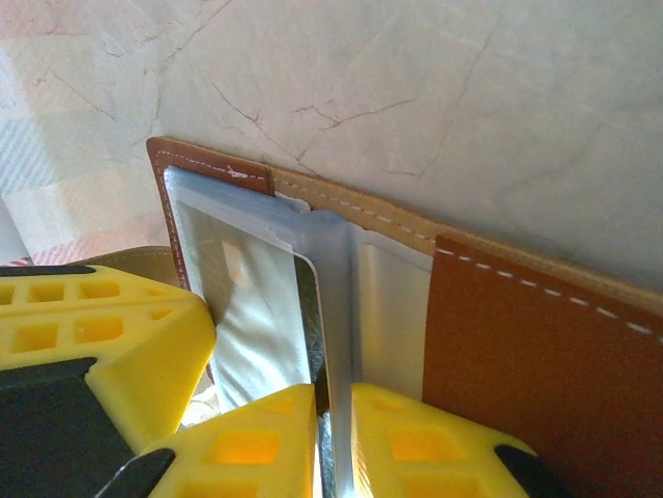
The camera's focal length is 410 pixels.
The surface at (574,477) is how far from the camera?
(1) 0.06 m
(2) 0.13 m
1
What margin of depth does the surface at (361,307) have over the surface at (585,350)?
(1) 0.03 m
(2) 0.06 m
1
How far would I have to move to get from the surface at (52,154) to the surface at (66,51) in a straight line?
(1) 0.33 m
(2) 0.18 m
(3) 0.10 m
3
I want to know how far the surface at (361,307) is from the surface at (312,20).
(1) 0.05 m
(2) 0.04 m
1
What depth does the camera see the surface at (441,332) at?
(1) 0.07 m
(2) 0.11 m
1
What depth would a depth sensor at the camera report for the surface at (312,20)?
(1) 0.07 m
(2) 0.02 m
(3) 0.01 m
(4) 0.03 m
1
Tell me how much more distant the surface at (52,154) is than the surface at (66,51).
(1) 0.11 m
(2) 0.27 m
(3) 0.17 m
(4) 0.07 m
4
